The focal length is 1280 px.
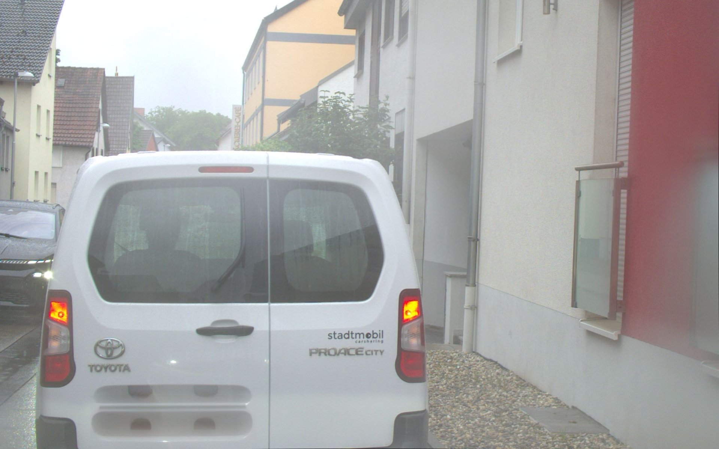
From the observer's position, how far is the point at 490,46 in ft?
45.2

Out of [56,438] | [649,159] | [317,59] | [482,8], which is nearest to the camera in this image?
[56,438]

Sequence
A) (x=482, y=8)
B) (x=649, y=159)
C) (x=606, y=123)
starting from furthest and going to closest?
(x=482, y=8)
(x=606, y=123)
(x=649, y=159)

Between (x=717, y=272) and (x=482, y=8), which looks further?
(x=482, y=8)

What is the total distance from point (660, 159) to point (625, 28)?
166 cm

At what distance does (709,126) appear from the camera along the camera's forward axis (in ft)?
23.3

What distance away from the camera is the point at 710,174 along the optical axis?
7.11m

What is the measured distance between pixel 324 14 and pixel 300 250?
49470mm

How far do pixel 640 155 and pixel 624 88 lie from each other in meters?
1.06

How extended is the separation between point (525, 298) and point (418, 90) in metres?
8.43

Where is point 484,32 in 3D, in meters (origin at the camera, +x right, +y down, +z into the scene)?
(1.46, -2.15, 14.76)

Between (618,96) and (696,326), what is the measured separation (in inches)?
100

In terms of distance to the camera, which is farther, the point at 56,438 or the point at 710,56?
the point at 710,56

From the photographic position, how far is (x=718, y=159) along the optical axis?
7.04 meters

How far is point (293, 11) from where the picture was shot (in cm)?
5414

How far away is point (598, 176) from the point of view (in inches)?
370

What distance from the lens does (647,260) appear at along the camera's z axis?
8.27 m

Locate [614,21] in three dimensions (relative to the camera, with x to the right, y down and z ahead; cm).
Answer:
(188, -145, 939)

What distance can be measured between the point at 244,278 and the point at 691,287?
302 centimetres

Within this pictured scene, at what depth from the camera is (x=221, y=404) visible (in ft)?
17.9

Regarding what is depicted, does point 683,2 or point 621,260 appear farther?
point 621,260

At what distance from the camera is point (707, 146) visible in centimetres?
722

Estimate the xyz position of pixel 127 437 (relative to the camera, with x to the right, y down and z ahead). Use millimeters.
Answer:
(-977, 922, 5471)
